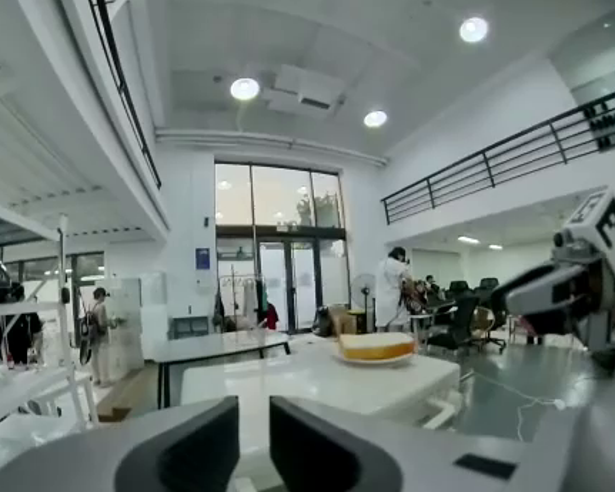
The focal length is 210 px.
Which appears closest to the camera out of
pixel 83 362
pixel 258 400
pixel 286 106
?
pixel 258 400

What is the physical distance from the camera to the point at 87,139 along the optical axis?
104.2 centimetres

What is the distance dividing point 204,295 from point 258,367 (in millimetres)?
4207

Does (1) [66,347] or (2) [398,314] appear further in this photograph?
(2) [398,314]

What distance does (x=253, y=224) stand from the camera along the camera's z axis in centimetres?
501.9

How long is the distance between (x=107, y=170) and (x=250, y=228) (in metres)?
3.558

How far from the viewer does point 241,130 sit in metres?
4.736

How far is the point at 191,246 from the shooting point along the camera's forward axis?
4.074 m

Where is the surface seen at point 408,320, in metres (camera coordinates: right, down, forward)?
(1.285, 0.861, 2.534)

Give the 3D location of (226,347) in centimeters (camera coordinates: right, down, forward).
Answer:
(-60.8, 77.4, 143.5)

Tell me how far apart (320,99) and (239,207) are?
2.938 metres

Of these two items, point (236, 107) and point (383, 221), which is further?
point (383, 221)

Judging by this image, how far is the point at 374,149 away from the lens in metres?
6.560

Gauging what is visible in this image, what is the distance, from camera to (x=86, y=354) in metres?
1.850

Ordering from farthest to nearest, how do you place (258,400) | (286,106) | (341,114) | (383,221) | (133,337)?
(383,221)
(341,114)
(286,106)
(133,337)
(258,400)

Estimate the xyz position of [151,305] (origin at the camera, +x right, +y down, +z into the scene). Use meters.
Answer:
(-2.795, 1.009, 3.116)

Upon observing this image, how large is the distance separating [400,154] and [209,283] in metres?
6.279

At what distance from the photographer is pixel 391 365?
321 millimetres

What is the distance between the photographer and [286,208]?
5531mm

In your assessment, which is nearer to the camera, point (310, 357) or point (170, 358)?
point (310, 357)

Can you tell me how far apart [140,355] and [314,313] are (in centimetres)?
411.7

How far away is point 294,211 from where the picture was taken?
5.631 metres

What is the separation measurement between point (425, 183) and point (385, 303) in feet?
13.831
